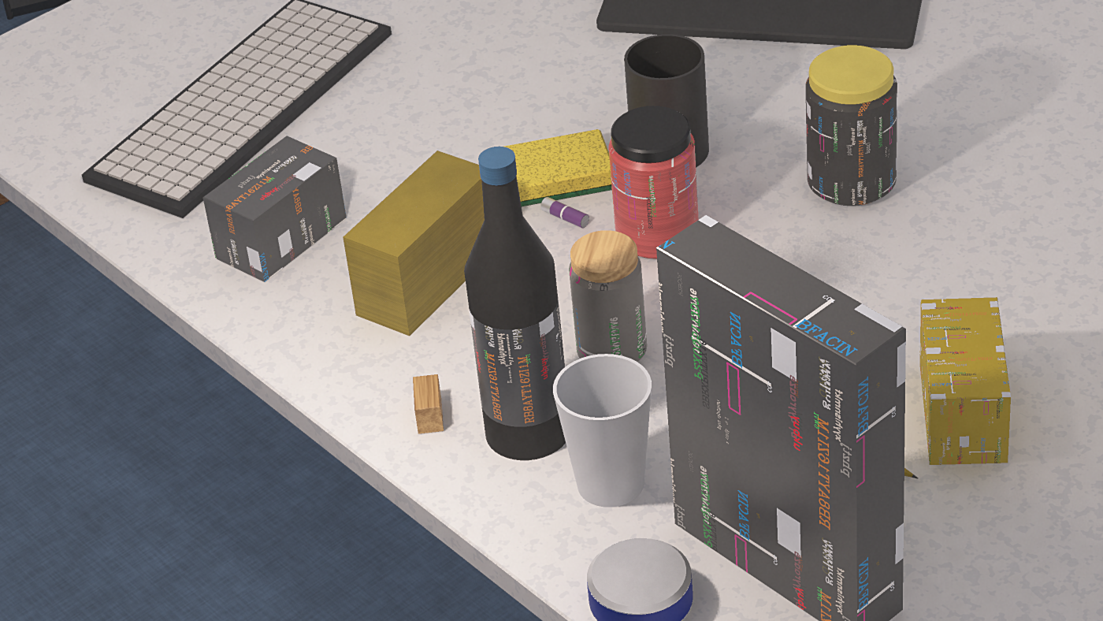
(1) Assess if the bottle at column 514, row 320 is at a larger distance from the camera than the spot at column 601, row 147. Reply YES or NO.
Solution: NO
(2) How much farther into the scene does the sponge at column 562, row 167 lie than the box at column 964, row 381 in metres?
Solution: 0.36 m
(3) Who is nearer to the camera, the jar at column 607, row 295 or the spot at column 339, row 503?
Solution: the jar at column 607, row 295
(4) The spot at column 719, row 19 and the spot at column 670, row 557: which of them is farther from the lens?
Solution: the spot at column 719, row 19
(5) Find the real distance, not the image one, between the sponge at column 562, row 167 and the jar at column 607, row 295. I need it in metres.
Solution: 0.29 m
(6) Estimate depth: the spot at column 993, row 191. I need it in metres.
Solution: 2.50 m
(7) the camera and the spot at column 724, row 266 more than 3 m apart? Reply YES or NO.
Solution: NO
